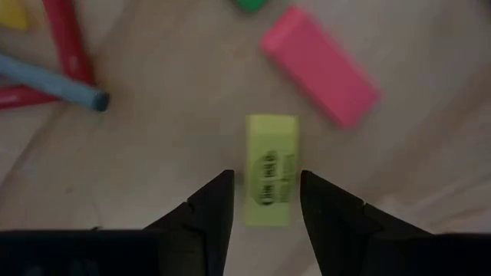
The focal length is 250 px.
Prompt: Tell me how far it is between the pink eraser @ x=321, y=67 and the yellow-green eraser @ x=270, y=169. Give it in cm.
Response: 4.8cm.

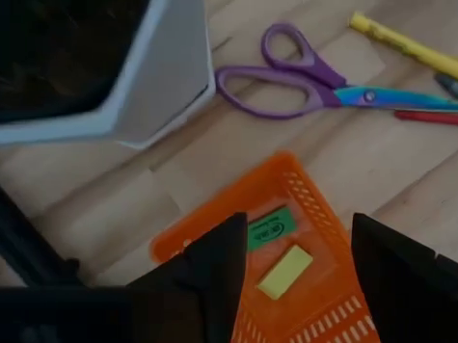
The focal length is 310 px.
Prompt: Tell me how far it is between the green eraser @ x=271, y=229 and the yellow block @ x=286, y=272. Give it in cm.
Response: 3.8cm.

